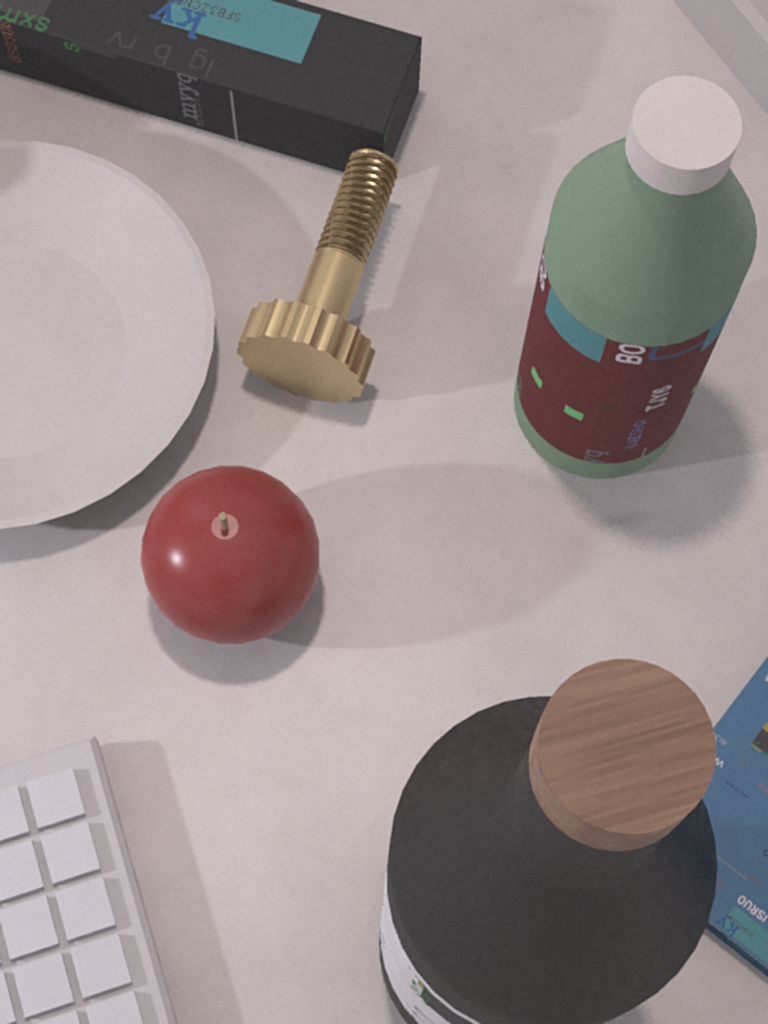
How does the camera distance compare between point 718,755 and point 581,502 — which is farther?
point 581,502

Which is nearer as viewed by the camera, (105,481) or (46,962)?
(46,962)

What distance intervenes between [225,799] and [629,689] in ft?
1.040

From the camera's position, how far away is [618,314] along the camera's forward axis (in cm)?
51.0

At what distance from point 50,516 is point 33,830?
0.355 ft

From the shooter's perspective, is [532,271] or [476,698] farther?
[532,271]

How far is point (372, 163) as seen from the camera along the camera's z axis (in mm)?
637

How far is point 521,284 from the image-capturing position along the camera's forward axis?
65.6 centimetres

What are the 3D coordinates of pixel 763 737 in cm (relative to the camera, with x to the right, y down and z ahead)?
(12.9, 7.7, 58.3)

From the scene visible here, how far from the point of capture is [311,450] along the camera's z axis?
631 mm

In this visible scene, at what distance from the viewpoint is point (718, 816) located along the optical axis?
573 mm

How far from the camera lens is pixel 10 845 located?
56.5 cm

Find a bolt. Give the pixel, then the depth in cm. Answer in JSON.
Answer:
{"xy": [315, 324], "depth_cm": 59.6}

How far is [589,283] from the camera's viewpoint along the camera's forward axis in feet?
1.668

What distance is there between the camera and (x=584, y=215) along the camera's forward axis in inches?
19.79

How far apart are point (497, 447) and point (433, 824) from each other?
0.900 feet

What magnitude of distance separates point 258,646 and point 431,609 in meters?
0.063

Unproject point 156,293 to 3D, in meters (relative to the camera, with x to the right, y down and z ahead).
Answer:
(-0.085, -0.082, 0.639)
